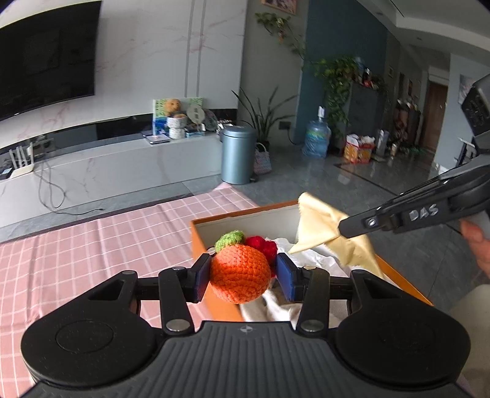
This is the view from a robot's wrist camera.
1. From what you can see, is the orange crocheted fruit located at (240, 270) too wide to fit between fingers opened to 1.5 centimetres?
Yes.
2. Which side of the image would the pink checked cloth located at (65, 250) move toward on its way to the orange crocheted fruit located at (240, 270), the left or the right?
Right.
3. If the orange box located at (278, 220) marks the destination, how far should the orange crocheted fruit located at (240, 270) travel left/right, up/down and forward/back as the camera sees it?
Right 5.8 centimetres, up 0.9 centimetres, forward 26.3 centimetres.
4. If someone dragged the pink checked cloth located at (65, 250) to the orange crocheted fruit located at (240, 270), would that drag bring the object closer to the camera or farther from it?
Closer.
